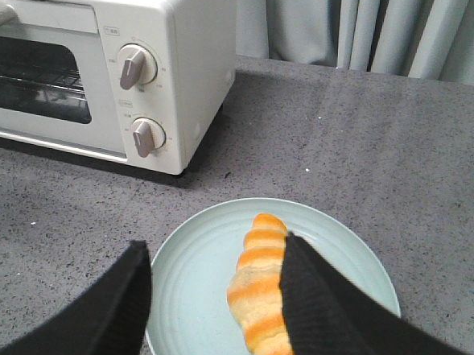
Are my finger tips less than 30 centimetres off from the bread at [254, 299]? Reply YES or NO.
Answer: YES
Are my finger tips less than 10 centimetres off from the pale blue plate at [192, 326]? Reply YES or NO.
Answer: NO
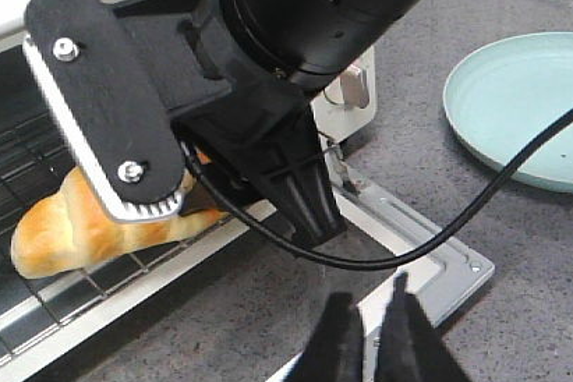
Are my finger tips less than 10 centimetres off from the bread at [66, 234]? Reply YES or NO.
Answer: NO
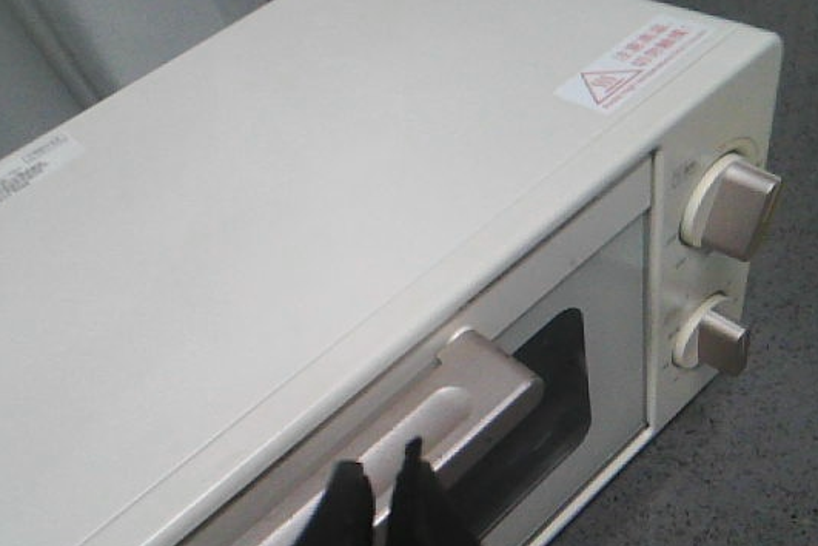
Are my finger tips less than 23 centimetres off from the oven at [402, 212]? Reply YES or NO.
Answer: YES
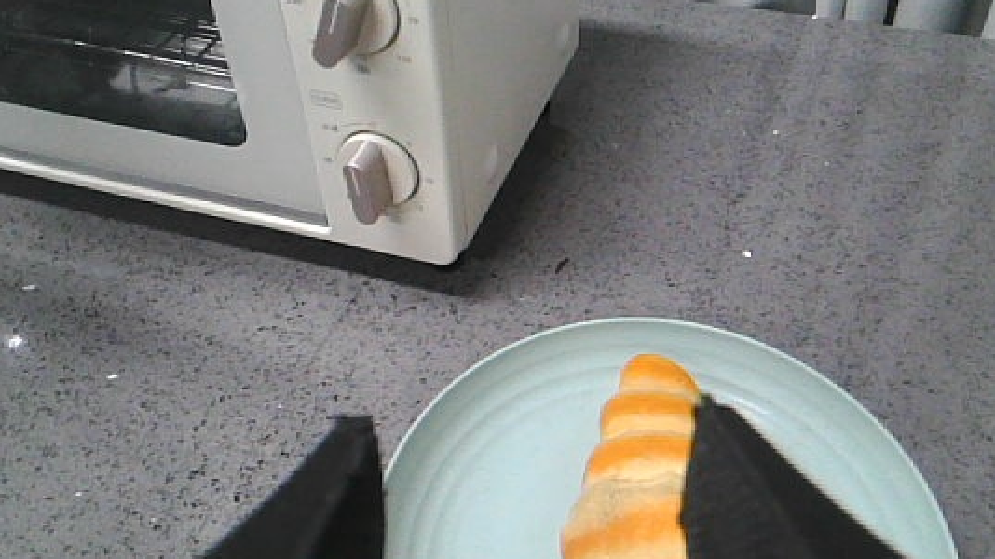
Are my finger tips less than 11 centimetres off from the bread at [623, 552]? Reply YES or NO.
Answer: NO
